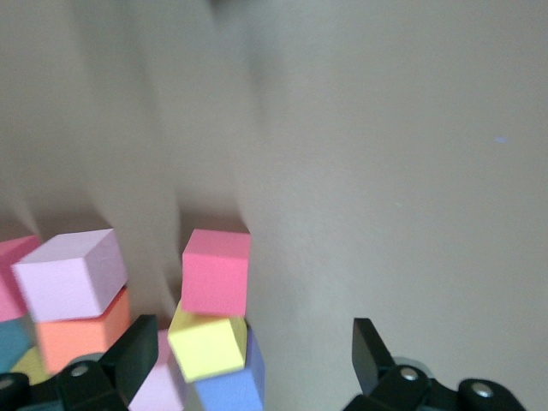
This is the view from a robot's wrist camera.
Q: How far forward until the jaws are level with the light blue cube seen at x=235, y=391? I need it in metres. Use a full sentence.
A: For the fingertips to be even with the light blue cube seen at x=235, y=391, the arm must advance 0.146 metres.
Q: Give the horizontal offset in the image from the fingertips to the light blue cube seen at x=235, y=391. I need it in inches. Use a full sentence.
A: The side-to-side move that centers the gripper on the light blue cube seen at x=235, y=391 is 1.2 inches left.
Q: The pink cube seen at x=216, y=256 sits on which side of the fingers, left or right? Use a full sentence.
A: Compared with the jaws, the pink cube seen at x=216, y=256 is off to the left.
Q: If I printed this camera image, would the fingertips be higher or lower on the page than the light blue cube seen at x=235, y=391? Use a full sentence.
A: In the camera image, the fingertips appear higher than the light blue cube seen at x=235, y=391.
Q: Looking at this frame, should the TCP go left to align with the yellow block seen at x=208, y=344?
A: Yes
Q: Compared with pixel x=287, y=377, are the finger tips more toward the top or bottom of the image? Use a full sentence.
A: The finger tips are closer to the top edge than pixel x=287, y=377.
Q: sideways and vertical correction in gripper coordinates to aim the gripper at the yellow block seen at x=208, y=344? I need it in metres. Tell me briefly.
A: It's 0.052 metres left and 0.074 metres down.
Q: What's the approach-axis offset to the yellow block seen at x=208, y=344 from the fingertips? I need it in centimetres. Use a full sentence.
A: Depth-wise, along the approach, the yellow block seen at x=208, y=344 lies in front of the fingers by 13.3 centimetres.
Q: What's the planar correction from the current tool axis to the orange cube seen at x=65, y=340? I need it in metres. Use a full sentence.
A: It's 0.186 metres left and 0.071 metres down in the gripper's frame.
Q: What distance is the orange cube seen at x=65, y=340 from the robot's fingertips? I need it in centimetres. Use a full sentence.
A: The orange cube seen at x=65, y=340 lies roughly 24.0 centimetres from the fingertips.
